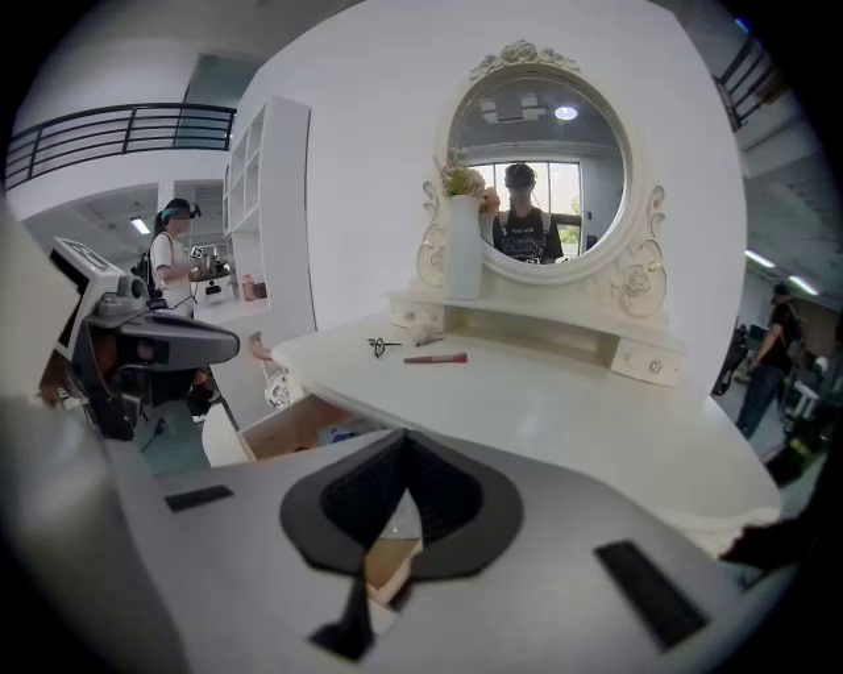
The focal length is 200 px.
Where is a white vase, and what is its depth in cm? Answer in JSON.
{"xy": [464, 246], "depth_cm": 41.8}
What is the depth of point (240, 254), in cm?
112.7
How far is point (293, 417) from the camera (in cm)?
32.4
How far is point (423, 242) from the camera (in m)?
0.56
